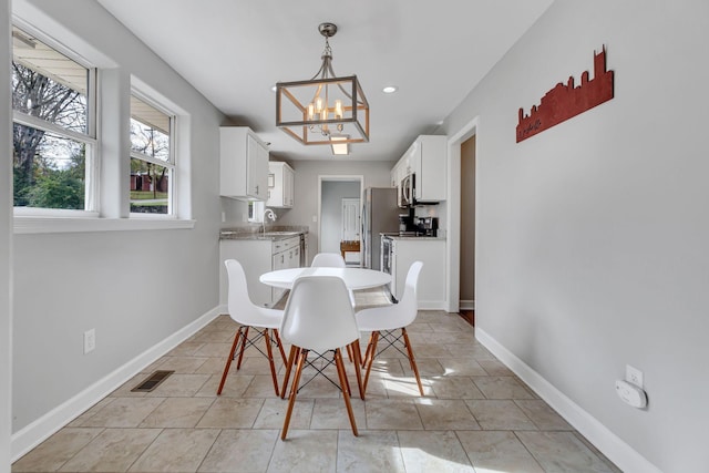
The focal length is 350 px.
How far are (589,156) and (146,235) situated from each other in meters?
2.85

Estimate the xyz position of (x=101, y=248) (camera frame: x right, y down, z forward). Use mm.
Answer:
(-1531, 74, 2094)

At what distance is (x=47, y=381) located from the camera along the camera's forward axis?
5.65 ft

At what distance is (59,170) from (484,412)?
272 cm

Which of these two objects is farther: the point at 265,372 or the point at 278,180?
the point at 278,180

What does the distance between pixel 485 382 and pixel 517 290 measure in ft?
2.19

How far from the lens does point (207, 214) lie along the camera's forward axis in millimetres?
3688

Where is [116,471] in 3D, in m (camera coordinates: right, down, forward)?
(-1.01, 1.00, 1.47)

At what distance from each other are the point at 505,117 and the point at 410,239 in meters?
1.85

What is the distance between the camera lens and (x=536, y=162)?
2178mm

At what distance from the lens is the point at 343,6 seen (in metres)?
2.04

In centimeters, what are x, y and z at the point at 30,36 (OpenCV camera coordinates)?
(-167, -103, 178)

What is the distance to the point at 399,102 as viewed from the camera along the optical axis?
366 centimetres

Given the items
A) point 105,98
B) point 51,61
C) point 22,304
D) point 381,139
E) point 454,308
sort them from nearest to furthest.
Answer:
point 22,304 → point 51,61 → point 105,98 → point 454,308 → point 381,139

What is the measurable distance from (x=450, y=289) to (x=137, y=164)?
11.0ft

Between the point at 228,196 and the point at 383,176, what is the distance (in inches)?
135

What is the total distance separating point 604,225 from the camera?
1609mm

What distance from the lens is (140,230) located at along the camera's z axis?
8.13ft

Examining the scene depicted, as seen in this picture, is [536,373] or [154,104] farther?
[154,104]

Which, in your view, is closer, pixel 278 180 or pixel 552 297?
pixel 552 297

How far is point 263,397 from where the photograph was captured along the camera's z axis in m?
2.10

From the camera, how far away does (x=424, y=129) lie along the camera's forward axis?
15.4ft

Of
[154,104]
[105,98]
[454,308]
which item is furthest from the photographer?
[454,308]
